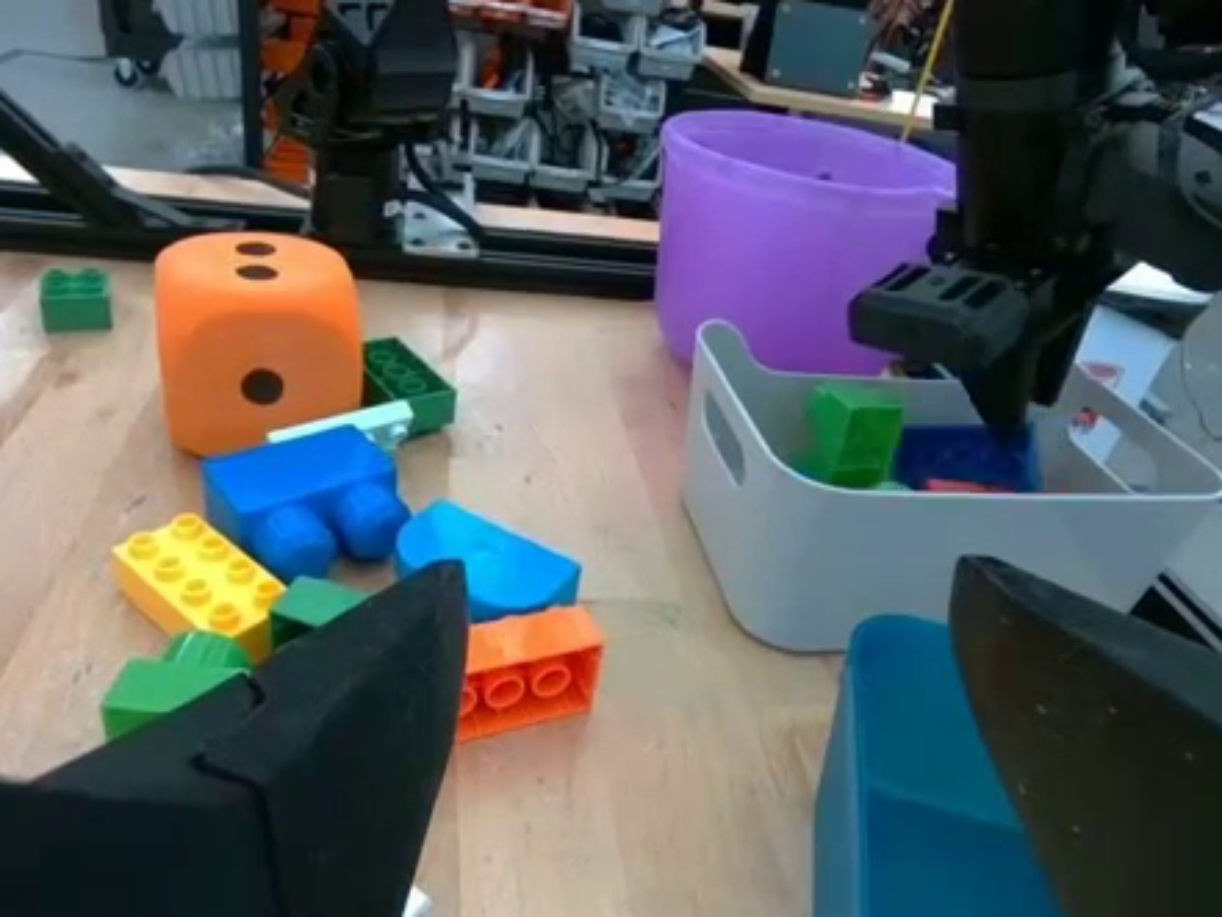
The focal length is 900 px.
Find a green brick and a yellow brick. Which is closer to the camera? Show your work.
Green brick: pixel (76, 286), depth: about 47.1 cm
Yellow brick: pixel (192, 583), depth: about 30.0 cm
Comparison: 30.0 < 47.1
Answer: yellow brick
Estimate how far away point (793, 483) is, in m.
0.301
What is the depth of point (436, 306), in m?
0.572
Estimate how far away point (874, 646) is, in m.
0.270
